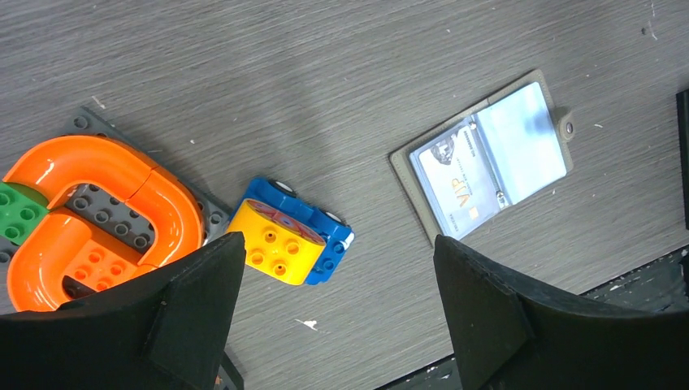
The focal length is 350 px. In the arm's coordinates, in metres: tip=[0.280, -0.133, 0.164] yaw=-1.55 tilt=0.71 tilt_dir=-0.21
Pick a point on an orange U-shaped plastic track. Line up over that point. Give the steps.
Orange U-shaped plastic track: pixel (72, 160)
Going straight down, the gripper lands at: (304, 186)
Error right in the image ≈ -0.157 m
Error up in the image ≈ 0.027 m
Image right, in the arm's axes = (cos(yaw), sin(yaw)) = (cos(-1.55), sin(-1.55)) = (0.021, -1.000)
Image up, in the arm's axes = (-sin(yaw), cos(yaw)) = (1.000, 0.021)
Move = error right × image right + error up × image up = -0.157 × (0.021, -1.000) + 0.027 × (1.000, 0.021) = (0.024, 0.158) m
Target = tip + move = (0.280, -0.133) + (0.024, 0.158) = (0.304, 0.025) m
Length of the move = √(0.024² + 0.158²) = 0.160 m
Lined up before moving (within 0.02 m)? 0.160 ≥ 0.02, so no
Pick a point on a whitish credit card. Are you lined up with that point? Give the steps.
Whitish credit card: pixel (448, 162)
Going straight down, the gripper lands at: (304, 186)
Error right in the image ≈ 0.122 m
Error up in the image ≈ 0.019 m
Image right, in the arm's axes = (cos(yaw), sin(yaw)) = (cos(-1.55), sin(-1.55)) = (0.021, -1.000)
Image up, in the arm's axes = (-sin(yaw), cos(yaw)) = (1.000, 0.021)
Move = error right × image right + error up × image up = 0.122 × (0.021, -1.000) + 0.019 × (1.000, 0.021) = (0.022, -0.122) m
Target = tip + move = (0.280, -0.133) + (0.022, -0.122) = (0.302, -0.255) m
Length of the move = √(0.022² + (-0.122)²) = 0.124 m
Lined up (within 0.02 m)? 0.124 ≥ 0.02, so no
